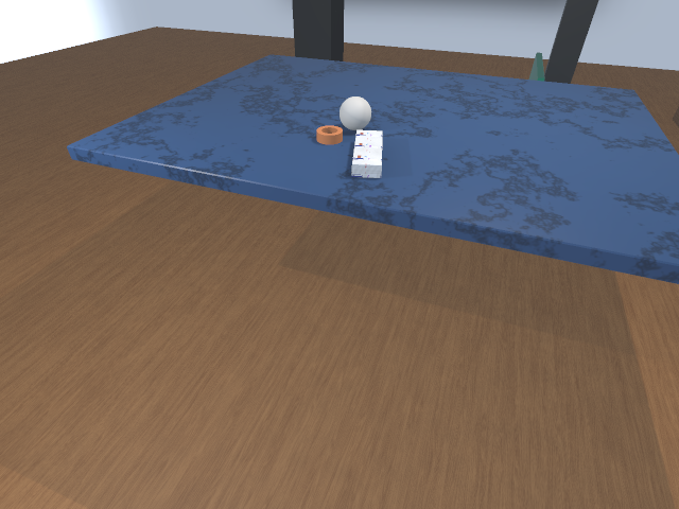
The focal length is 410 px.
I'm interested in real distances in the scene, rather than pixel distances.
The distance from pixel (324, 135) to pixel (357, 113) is 0.08 metres.
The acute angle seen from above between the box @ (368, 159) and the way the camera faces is 5 deg.
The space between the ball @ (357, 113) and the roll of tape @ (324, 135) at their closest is 0.02 metres.
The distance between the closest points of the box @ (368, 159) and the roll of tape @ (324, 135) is 0.03 metres.
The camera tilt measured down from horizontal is 38 deg.
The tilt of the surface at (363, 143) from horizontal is 0 deg.
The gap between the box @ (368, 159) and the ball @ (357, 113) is 0.03 metres.
